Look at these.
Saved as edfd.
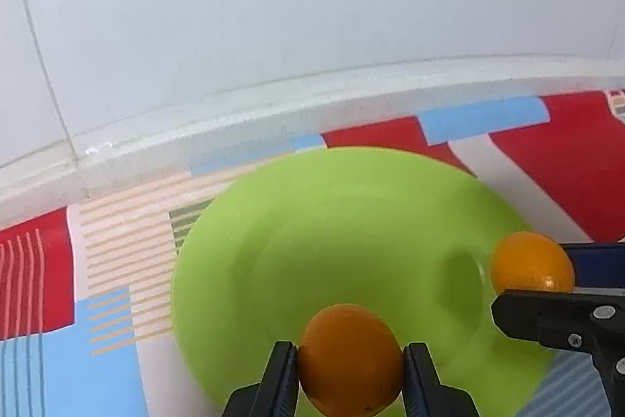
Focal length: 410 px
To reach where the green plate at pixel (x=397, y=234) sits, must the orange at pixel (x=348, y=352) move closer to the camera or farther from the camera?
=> farther
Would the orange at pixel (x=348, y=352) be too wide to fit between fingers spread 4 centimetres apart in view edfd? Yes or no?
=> no
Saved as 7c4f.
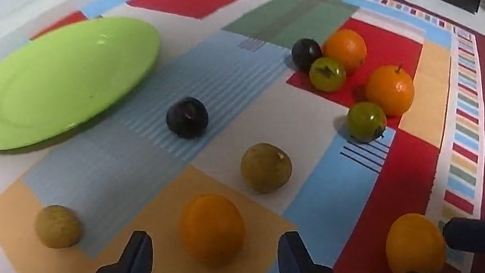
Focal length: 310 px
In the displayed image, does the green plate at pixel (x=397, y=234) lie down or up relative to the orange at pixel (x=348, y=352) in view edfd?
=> up
